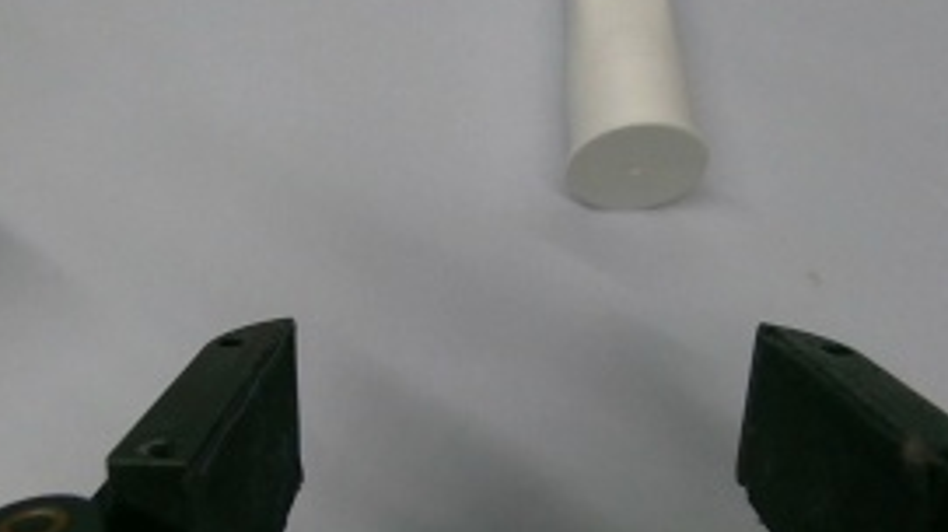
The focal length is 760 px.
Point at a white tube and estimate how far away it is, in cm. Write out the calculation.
Position in the image: (634, 166)
Edge pixels: (568, 52), (676, 52)
Apparent size = 676 - 568 = 108 px
Physical size ≈ 2.1 cm
Distance from the camera = focal length * physical size / apparent size = 760 * 2.1 / 108 = 14.8 cm
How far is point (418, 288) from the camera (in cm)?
15.3
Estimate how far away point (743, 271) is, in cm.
15.2
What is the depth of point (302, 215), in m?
0.161
